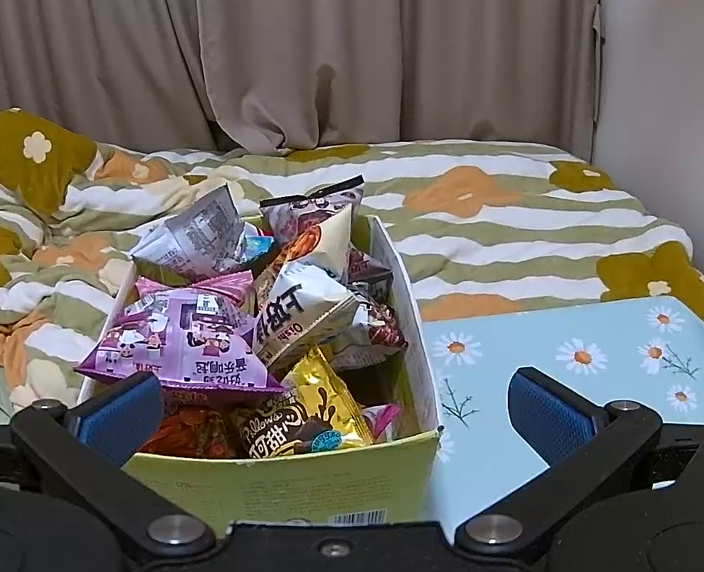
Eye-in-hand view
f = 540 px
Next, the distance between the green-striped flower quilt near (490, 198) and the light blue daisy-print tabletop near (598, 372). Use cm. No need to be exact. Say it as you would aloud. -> Seventy-six centimetres.
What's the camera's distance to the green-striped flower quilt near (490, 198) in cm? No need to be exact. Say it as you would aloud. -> One hundred twenty-three centimetres.
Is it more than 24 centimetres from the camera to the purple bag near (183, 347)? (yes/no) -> Yes.
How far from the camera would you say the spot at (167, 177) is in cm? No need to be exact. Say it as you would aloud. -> One hundred thirty centimetres.
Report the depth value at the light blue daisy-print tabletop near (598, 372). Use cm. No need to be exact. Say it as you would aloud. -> Fifty-four centimetres.
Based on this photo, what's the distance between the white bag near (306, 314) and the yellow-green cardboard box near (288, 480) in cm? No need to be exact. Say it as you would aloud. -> Eleven centimetres.
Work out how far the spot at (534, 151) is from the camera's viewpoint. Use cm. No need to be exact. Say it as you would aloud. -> One hundred fifty-one centimetres.
